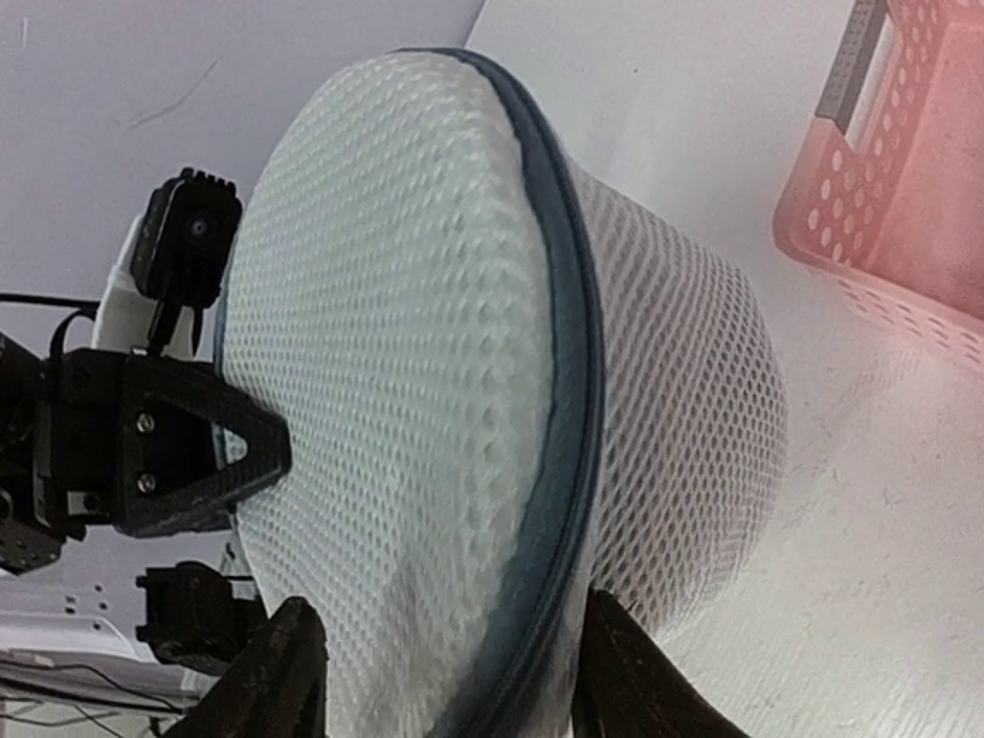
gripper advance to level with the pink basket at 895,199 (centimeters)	17.7
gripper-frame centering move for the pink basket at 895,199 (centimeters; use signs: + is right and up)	(22.7, 4.2)
